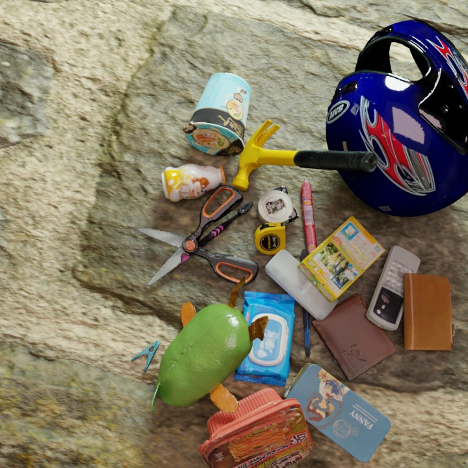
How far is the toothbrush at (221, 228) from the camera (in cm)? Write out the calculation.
Edges: (181, 260), (252, 202)
True span across the line of sight ≈ 16.3 cm
Apparent span = √((252 - 181)² + (260 - 202)²) = 92 px
Focal length ≈ 600 px
Depth = focal length × true span / apparent span = 600 × 16.3 / 92 = 106.3 cm
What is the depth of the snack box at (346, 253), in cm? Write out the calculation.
Edges: (314, 285), (369, 233)
True span across the line of sight ≈ 13.2 cm
Apparent span = √((369 - 314)² + (285 - 233)²) = 76 px
Depth = focal length × true span / apparent span = 600 × 13.2 / 76 = 104.2 cm
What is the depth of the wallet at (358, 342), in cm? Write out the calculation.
Edges: (335, 307), (373, 366)
True span across the line of sight ≈ 12.2 cm
Apparent span = √((373 - 335)² + (366 - 307)²) = 70 px
Depth = focal length × true span / apparent span = 600 × 12.2 / 70 = 104.6 cm
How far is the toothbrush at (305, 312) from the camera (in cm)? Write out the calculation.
Edges: (303, 248), (306, 356)
True span across the line of sight ≈ 19.0 cm
Apparent span = √((306 - 303)² + (356 - 248)²) = 108 px
Depth = focal length × true span / apparent span = 600 × 19.0 / 108 = 105.6 cm
